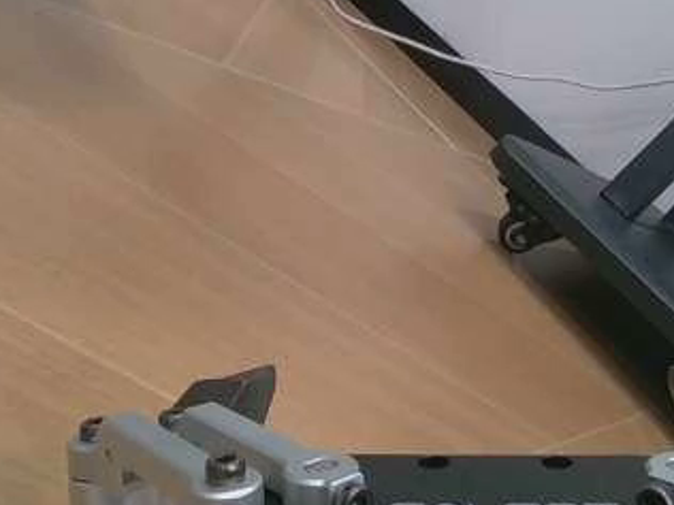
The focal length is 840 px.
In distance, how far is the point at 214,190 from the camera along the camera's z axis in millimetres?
486

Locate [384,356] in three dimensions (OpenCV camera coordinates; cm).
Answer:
(2.7, 5.6, 45.4)

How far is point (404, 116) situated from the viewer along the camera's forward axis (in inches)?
38.24

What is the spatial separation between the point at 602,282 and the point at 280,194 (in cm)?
50.5

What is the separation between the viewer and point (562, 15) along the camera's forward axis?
1184mm

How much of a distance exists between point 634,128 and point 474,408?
0.763 m

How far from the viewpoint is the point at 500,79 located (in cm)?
124.1

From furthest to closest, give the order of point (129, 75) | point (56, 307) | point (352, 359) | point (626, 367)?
point (626, 367), point (129, 75), point (352, 359), point (56, 307)

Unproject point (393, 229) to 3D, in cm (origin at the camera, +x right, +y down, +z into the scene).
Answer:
(4.3, -1.8, 62.6)

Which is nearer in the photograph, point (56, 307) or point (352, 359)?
point (56, 307)

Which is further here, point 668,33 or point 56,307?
point 668,33

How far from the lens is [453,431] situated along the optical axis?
0.435 metres

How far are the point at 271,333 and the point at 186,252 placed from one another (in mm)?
57

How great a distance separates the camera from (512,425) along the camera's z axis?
484 millimetres

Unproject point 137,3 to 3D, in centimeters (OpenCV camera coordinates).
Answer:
(-15.7, -19.9, 67.1)

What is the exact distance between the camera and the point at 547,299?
2.415ft

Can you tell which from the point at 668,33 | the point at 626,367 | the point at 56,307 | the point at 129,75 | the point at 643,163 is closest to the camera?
the point at 56,307

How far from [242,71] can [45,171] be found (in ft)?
1.109

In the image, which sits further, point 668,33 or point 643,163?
point 668,33

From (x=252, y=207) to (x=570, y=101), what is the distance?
79.7 centimetres

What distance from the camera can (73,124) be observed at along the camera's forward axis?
0.444 metres

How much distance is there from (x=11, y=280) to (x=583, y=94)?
991 millimetres

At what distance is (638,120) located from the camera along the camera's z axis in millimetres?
1106
